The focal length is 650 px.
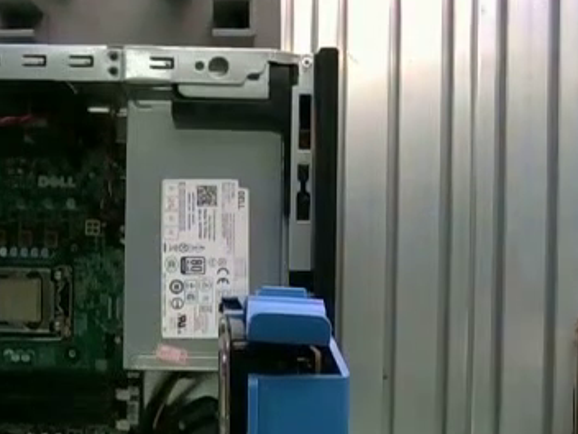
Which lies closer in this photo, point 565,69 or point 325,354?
point 325,354

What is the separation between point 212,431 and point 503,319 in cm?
22.9

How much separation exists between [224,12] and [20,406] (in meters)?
0.307

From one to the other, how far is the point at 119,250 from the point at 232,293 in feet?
0.529

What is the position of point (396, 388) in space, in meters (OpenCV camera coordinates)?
(0.079, 0.127, 0.478)

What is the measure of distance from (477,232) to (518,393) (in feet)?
0.404

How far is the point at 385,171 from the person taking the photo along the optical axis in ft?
1.605

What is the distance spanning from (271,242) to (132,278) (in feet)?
0.231

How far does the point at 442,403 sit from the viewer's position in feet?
1.577

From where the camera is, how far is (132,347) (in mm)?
308

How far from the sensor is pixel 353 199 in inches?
19.11

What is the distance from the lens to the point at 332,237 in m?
0.309

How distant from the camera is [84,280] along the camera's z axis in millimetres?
443

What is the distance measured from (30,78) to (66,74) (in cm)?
1.7

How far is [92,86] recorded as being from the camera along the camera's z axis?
314mm

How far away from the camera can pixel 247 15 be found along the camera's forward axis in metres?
0.457

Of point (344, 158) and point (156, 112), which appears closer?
point (156, 112)

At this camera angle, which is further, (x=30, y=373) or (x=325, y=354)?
(x=30, y=373)

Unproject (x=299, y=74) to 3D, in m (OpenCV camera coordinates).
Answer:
(0.004, -0.067, 0.316)

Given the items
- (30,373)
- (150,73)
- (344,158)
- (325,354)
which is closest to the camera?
(325,354)

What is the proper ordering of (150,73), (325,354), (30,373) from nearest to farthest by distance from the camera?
1. (325,354)
2. (150,73)
3. (30,373)

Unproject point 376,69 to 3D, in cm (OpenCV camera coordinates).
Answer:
(6.3, -10.7, 49.5)

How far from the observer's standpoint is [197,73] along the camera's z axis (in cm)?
30.7
